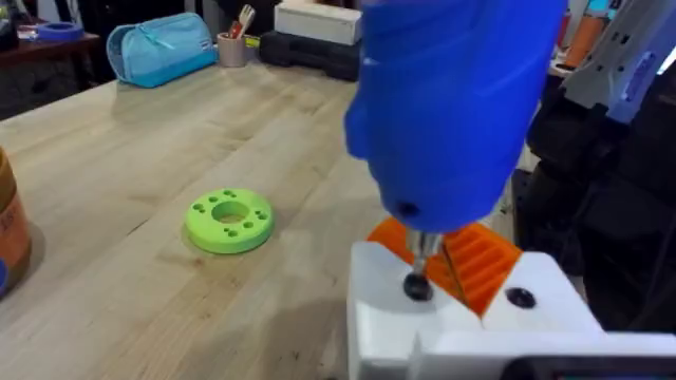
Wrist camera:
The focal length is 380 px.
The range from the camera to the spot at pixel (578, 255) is 42.7 centimetres.
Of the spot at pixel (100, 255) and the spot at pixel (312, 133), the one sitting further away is the spot at pixel (312, 133).
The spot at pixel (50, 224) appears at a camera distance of 38.6 centimetres.
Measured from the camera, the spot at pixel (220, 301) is 33.1 centimetres away.
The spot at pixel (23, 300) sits 31.1 centimetres from the camera.
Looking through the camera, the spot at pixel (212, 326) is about 31.0 centimetres away.
